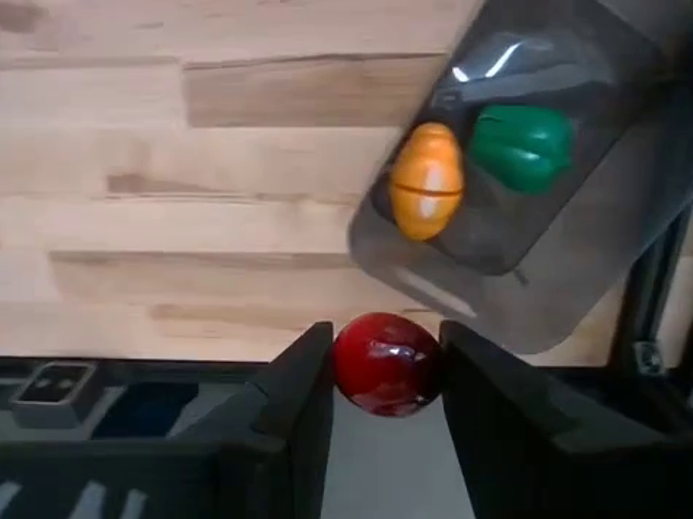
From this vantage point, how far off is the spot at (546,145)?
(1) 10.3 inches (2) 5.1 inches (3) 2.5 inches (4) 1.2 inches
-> 1
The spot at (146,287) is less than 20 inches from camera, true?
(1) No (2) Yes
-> 2
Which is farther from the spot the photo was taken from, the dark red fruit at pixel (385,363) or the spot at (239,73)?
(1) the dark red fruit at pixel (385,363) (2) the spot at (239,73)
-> 2
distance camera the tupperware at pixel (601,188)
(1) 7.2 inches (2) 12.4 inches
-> 2
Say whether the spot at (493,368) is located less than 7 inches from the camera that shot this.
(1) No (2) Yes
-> 2
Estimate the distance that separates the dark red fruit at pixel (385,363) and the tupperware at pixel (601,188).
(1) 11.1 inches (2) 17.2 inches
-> 1
